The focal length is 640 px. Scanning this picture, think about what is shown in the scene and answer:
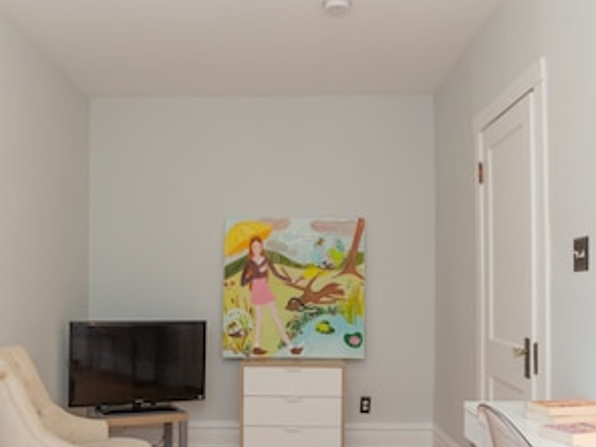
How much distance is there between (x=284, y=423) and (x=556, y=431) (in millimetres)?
2732

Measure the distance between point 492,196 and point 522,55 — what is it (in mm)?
732

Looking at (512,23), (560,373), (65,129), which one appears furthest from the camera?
(65,129)

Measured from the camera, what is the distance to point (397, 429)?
459 centimetres

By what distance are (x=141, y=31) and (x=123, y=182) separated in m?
1.47

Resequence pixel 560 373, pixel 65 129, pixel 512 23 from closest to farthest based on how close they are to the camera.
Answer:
pixel 560 373 < pixel 512 23 < pixel 65 129

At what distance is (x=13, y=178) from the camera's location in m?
3.38

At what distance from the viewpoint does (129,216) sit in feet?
15.5

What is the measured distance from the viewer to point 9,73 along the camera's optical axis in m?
3.36

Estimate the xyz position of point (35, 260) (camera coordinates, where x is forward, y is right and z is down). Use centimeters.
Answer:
(365, -152, 22)

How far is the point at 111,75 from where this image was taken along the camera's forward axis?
4297 millimetres

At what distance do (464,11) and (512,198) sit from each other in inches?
39.4

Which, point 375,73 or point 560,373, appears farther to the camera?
point 375,73

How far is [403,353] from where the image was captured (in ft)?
15.3

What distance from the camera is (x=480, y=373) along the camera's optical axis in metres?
3.45

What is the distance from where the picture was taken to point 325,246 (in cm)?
464

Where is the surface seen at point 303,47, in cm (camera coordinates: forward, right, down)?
(384, 2, -100)

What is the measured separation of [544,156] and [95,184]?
324 centimetres

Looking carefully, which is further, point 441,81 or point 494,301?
point 441,81

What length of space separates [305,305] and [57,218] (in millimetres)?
1772

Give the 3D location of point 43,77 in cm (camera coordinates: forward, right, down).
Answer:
(385, -151, -85)

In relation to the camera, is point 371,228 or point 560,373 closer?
point 560,373

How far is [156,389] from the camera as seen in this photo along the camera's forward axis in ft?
13.5
